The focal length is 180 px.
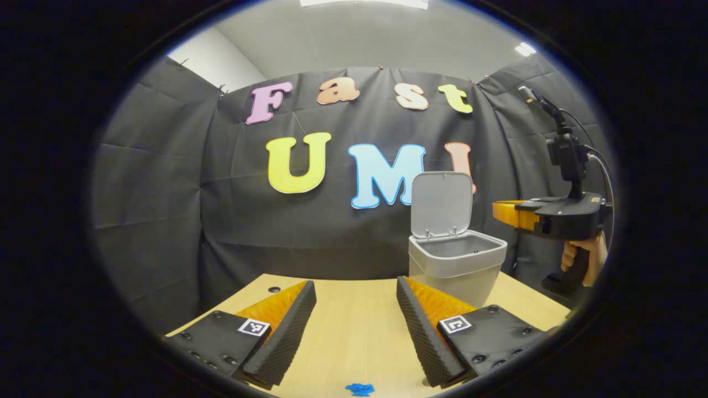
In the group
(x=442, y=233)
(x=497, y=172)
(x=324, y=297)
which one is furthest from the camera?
(x=497, y=172)

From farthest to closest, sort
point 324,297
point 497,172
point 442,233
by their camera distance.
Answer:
point 497,172
point 324,297
point 442,233

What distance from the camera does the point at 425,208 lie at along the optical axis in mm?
532

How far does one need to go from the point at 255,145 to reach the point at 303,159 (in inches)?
14.36

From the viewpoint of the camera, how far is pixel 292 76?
3.072 feet

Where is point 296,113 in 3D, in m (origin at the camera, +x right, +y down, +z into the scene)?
(-0.346, -0.650, 0.935)

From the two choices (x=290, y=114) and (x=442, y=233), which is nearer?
(x=442, y=233)

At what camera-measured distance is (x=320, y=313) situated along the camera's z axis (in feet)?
1.761

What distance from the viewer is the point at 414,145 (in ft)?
2.968

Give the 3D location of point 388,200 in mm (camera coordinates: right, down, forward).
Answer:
(188, -23, 902)

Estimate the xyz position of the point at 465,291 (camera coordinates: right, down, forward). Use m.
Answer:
(0.273, 0.237, 0.310)

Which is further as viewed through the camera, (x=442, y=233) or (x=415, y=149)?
(x=415, y=149)

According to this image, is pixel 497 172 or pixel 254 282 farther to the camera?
pixel 497 172

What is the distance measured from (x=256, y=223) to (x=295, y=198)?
0.980ft

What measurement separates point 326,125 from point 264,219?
0.716 meters

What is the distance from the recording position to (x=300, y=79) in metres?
0.936

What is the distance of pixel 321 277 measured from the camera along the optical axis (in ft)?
2.991

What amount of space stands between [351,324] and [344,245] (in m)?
0.487

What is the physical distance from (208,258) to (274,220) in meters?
0.727

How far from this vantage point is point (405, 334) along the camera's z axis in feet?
1.261

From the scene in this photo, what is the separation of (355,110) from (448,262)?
39.54 inches

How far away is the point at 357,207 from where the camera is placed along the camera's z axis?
909 millimetres

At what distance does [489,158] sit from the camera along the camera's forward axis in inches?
34.51
